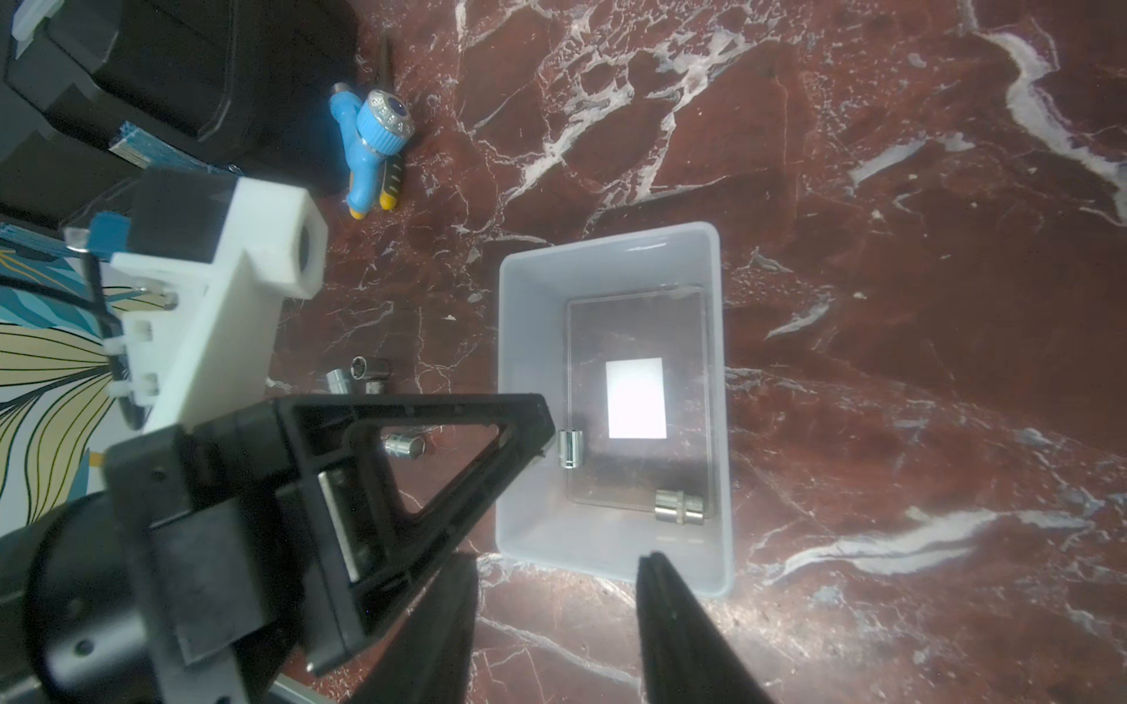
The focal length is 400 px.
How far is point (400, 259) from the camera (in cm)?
34.7
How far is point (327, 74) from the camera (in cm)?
35.7
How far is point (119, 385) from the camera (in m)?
0.122
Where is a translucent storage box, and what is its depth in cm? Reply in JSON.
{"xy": [612, 321], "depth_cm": 25.8}
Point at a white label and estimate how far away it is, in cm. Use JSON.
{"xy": [635, 385], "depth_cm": 24.7}
